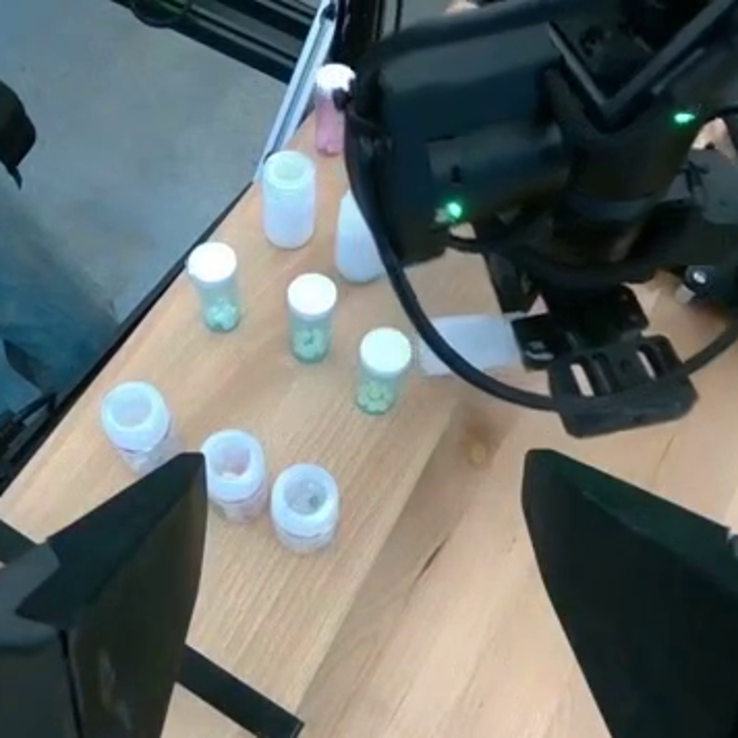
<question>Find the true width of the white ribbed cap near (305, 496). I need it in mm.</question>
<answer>roughly 31 mm</answer>
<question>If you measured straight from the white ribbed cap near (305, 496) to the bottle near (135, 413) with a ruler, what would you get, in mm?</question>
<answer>roughly 101 mm</answer>
